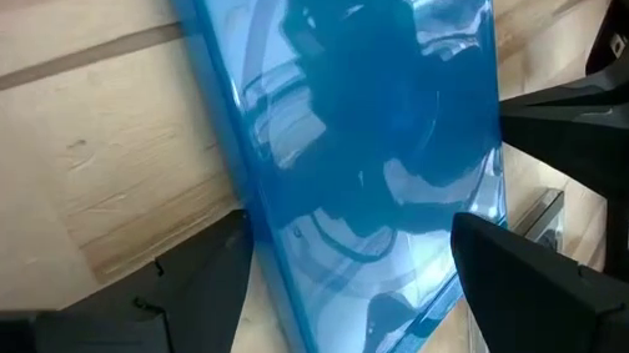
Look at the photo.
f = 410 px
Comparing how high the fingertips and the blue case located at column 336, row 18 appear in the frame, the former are lower.
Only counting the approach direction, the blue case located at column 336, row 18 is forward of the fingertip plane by 3.2cm.
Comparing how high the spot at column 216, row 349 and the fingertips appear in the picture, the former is lower.
